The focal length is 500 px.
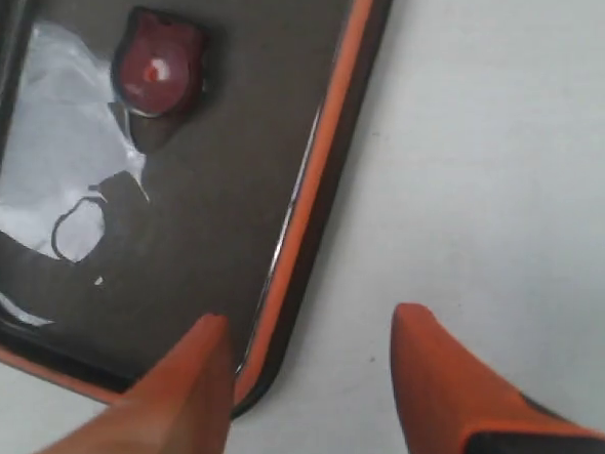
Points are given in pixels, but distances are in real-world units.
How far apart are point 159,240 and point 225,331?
0.105m

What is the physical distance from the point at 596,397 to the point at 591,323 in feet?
0.086

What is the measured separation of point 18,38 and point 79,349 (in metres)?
0.128

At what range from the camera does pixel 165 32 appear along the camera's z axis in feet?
0.605

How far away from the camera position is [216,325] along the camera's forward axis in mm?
109

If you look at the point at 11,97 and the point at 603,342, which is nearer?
the point at 603,342

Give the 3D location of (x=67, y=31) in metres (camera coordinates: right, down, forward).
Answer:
(-0.094, -0.078, 0.202)

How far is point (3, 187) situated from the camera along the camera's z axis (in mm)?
211

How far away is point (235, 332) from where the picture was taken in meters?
0.105

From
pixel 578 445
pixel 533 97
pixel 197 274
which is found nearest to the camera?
pixel 578 445

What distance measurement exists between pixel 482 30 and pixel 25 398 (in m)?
0.234

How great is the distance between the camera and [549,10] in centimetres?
17.1

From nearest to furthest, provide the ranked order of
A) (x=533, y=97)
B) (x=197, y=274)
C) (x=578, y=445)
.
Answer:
1. (x=578, y=445)
2. (x=533, y=97)
3. (x=197, y=274)

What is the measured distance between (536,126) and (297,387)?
13.0 centimetres

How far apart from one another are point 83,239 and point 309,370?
0.105m

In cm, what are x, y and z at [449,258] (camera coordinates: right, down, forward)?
(5.3, 1.2, 18.4)

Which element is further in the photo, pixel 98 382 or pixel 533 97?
pixel 98 382

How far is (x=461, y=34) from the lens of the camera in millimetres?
177

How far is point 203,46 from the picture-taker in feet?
0.618

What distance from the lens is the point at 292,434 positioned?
7.90 inches

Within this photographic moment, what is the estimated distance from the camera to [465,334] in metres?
0.185

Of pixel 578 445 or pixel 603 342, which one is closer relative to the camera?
pixel 578 445

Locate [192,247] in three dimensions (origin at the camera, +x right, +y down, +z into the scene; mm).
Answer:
(-43, 8, 199)
